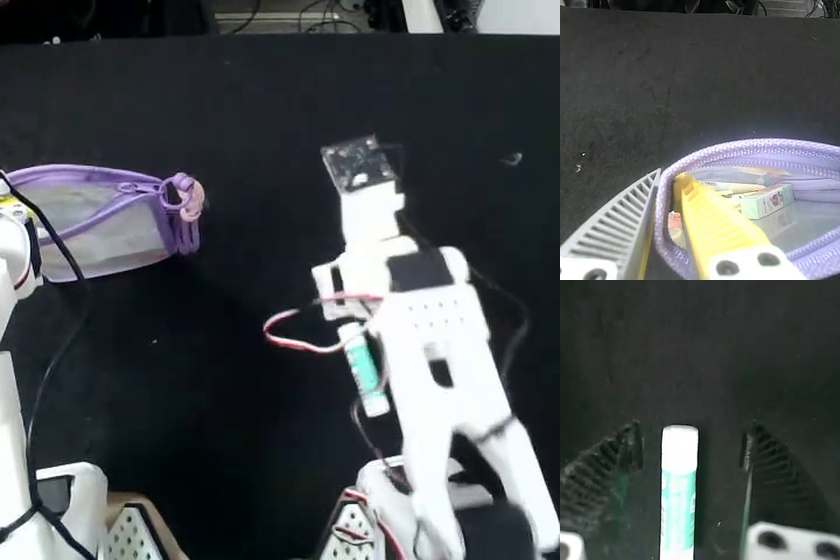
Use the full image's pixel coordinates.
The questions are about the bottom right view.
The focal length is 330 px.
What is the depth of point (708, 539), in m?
0.215
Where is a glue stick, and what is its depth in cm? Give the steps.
Location: (678, 501)
Opposite edges: (661, 495), (695, 496)
Size in the image = sqrt((695 - 661)^2 + (496 - 495)^2) = 34 px
True size: about 2.1 cm
Distance = focal length * true size / size in the image = 330 * 2.1 / 34 = 20.4 cm
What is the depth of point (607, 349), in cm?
20.4
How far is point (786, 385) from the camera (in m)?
0.201
